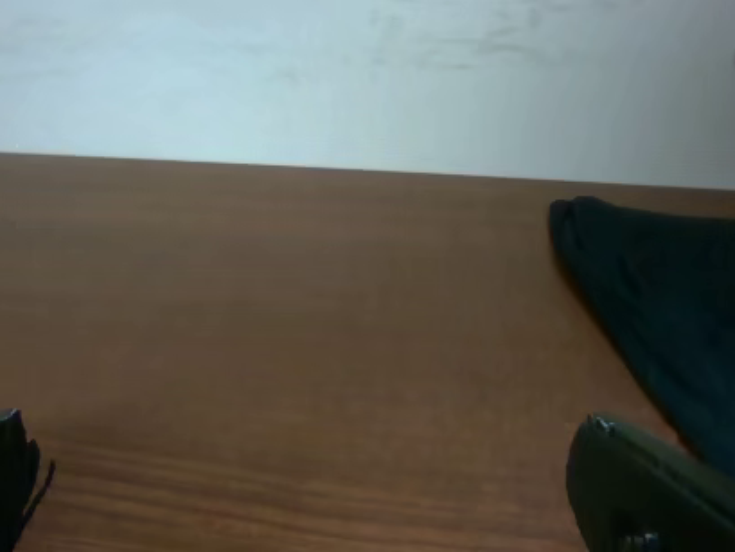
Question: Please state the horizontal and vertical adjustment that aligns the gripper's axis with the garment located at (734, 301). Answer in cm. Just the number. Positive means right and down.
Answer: 29.8, 14.1

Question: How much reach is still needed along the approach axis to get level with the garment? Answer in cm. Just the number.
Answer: 27.3

